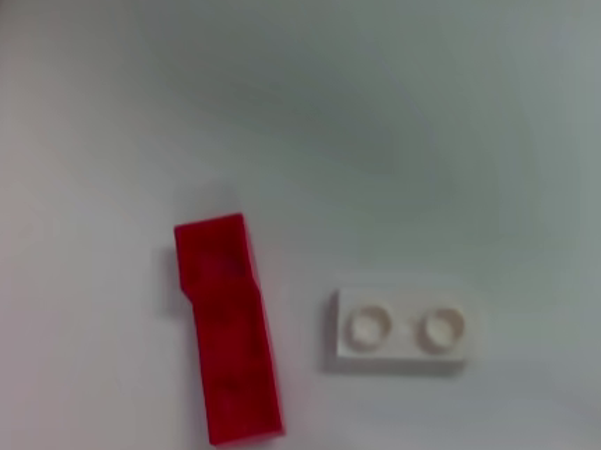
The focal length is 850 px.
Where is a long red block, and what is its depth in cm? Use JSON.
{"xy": [227, 329], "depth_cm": 18.6}
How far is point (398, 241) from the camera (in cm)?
19.5
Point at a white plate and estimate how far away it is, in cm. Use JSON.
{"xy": [400, 332], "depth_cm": 18.3}
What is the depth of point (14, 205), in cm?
19.5
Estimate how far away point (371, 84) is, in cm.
19.9
